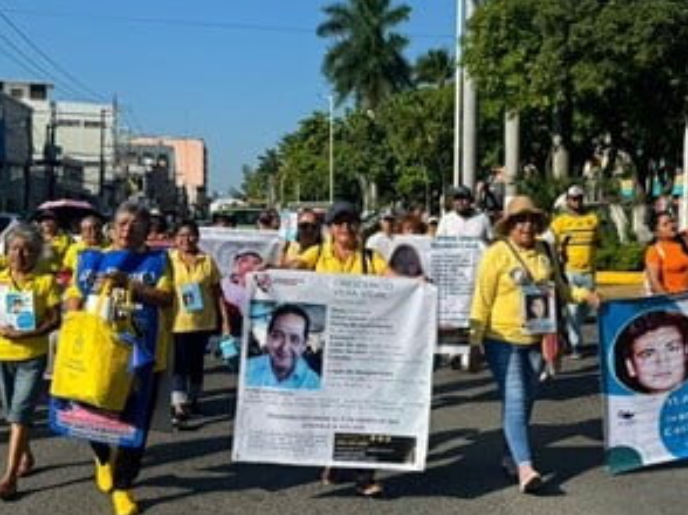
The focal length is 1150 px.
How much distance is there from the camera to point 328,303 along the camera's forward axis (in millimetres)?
6826

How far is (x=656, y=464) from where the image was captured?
7.44m

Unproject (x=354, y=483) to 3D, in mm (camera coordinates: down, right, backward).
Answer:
(1402, 69, -7137)

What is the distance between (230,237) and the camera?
12.6m

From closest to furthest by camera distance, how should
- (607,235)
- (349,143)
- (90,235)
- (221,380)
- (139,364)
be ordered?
1. (139,364)
2. (90,235)
3. (221,380)
4. (607,235)
5. (349,143)

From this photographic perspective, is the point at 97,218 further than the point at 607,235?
No

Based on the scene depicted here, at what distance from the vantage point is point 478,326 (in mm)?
6969

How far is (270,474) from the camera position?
753 cm

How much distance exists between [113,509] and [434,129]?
51.6 m

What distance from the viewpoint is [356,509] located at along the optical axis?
660cm

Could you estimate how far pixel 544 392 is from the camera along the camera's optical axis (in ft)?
35.0

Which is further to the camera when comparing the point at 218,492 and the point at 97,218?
the point at 97,218

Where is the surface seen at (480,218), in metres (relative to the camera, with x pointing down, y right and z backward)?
(-0.43, 1.54, -12.79)

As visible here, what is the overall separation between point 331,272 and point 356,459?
1208 millimetres

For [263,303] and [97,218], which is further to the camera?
[97,218]

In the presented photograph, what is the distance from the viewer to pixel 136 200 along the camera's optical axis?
279 inches

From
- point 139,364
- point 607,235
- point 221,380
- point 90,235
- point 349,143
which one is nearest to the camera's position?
point 139,364

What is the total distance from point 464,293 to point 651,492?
207 inches

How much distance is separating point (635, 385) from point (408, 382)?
1520 millimetres

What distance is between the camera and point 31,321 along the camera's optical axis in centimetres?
712

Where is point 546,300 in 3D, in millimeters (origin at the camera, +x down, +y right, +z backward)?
(269, 1256, -7036)

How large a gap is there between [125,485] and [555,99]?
24174mm

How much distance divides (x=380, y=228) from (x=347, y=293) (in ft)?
23.8
